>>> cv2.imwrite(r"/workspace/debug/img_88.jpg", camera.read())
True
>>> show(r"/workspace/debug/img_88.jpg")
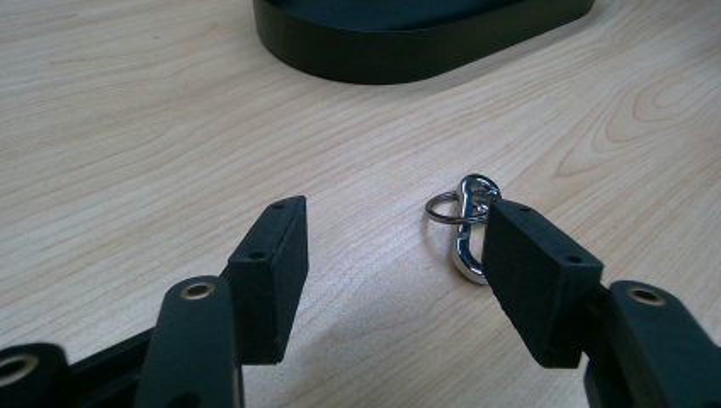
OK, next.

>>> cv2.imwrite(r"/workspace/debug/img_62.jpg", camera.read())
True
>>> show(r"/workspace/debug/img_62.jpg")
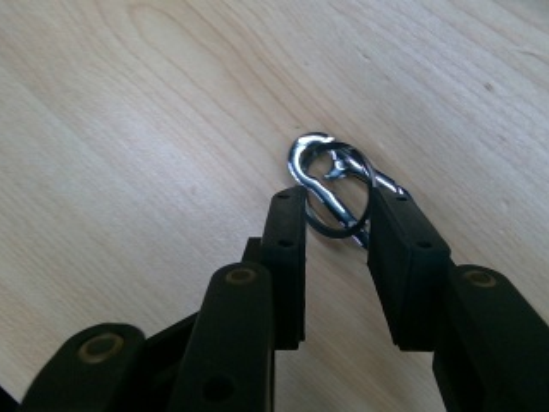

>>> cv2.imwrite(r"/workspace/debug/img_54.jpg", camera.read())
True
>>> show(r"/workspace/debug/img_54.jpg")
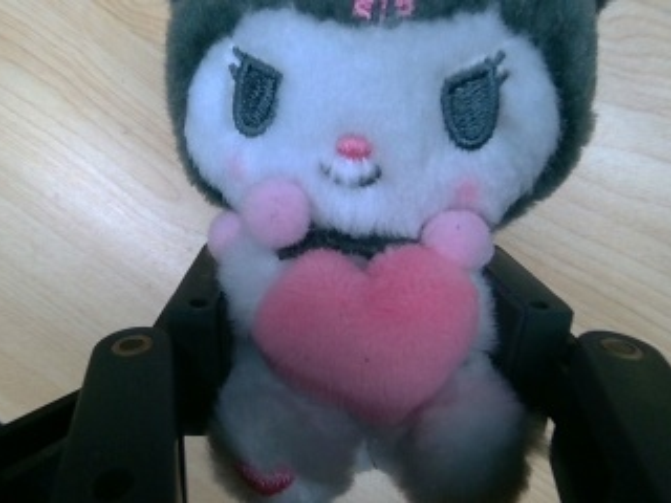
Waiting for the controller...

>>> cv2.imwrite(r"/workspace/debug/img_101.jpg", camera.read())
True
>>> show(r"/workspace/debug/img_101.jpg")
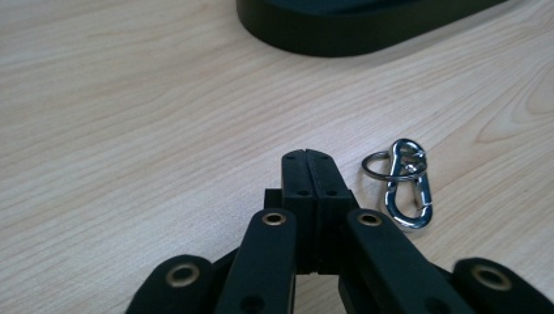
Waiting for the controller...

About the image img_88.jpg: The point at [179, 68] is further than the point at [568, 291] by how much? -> Around 14.7 cm, I think.
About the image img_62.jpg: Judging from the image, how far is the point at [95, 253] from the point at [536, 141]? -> Best guess: 15.4 cm.
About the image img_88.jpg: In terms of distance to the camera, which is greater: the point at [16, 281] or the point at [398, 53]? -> I'd go with the point at [398, 53].
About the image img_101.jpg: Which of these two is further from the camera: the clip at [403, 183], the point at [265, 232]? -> I'd go with the clip at [403, 183].
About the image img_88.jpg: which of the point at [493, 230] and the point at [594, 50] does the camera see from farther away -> The point at [594, 50] is farther.
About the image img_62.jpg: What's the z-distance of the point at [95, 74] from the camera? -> I'd estimate 13.5 cm.
